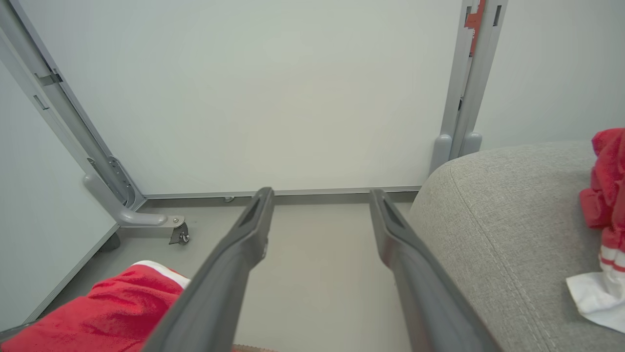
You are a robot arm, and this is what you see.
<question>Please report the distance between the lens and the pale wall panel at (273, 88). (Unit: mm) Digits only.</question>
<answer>551</answer>
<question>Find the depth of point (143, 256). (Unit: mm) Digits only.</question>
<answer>674</answer>
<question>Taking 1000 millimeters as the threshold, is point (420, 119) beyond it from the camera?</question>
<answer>no</answer>
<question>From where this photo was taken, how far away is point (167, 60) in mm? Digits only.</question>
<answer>535</answer>
